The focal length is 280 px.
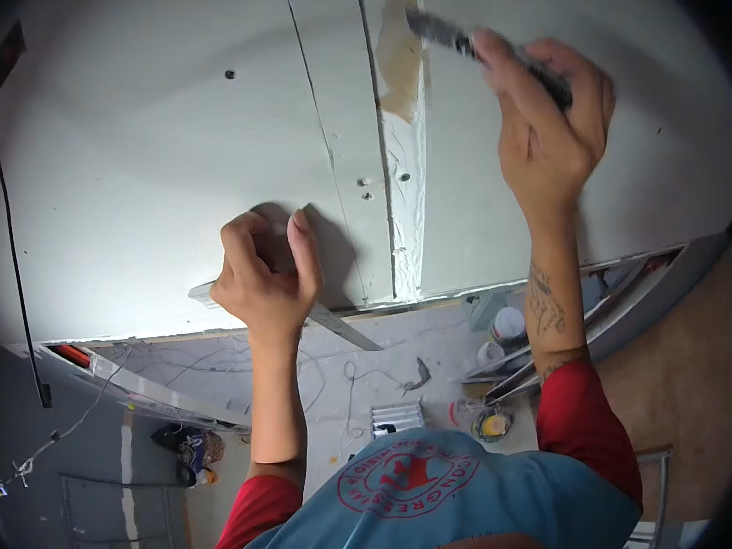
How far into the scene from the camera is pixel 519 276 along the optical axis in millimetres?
349

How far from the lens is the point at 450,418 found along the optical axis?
86.83 inches

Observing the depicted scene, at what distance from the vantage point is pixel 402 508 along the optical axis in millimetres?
215

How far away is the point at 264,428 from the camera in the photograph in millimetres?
302

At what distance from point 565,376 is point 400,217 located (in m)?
0.266

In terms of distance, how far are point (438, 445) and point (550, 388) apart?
0.215m

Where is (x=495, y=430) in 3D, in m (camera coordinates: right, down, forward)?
(0.906, 1.049, 1.562)

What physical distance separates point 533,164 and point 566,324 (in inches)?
8.33

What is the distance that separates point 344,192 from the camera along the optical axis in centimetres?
22.0

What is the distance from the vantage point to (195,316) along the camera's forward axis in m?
0.378

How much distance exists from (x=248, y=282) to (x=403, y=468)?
0.307 m

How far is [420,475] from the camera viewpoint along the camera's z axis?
0.943ft

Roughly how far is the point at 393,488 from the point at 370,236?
28.4 cm

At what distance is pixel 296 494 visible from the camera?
0.282 m

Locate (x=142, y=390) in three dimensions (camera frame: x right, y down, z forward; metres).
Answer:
(-1.023, 0.532, 0.911)

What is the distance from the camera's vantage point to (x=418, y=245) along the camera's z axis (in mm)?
292

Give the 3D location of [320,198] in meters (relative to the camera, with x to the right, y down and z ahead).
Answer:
(-0.036, -0.062, 0.222)
